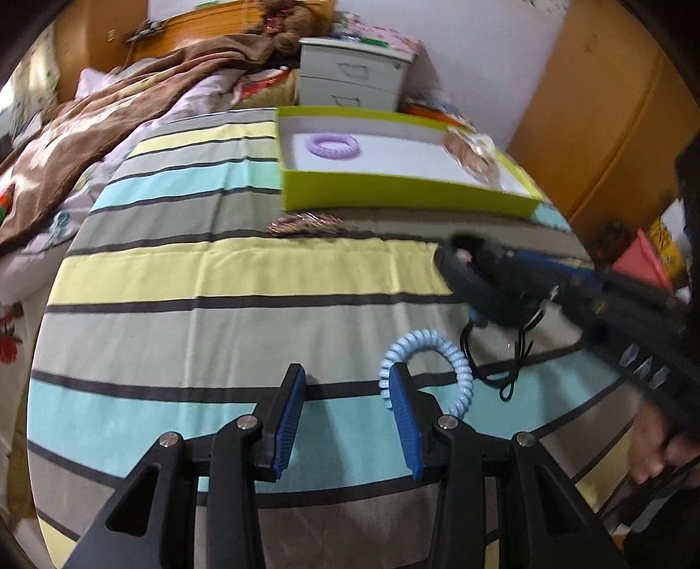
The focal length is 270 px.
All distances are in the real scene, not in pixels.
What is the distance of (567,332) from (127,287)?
342 millimetres

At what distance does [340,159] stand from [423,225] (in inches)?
4.14

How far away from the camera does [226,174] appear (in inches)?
8.16

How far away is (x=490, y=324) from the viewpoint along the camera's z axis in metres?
0.166

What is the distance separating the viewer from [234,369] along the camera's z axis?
121 mm

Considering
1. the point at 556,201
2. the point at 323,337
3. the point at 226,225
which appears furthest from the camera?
the point at 556,201

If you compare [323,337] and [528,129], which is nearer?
[323,337]

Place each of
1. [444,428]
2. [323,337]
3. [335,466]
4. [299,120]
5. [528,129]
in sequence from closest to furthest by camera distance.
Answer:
[444,428], [335,466], [323,337], [299,120], [528,129]

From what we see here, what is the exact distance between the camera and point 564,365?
15.8 cm

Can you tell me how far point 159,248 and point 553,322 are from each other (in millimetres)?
312

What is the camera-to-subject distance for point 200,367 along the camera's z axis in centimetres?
11.7

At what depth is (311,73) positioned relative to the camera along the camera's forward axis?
0.779 metres

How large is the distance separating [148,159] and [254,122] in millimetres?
137

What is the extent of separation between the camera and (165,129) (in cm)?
26.3

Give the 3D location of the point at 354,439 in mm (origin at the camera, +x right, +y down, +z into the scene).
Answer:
(2, 73, 112)

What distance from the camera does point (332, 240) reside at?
18.1 cm

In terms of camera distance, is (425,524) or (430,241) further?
(430,241)

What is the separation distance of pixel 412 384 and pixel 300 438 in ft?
0.189

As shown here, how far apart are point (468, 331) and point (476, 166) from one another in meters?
0.218

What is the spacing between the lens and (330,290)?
15.8cm

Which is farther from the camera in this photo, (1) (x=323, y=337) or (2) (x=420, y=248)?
(2) (x=420, y=248)

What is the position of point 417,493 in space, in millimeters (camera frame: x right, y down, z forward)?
(33, 101, 99)

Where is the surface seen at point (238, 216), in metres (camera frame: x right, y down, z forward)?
(-0.080, -0.050, 0.179)
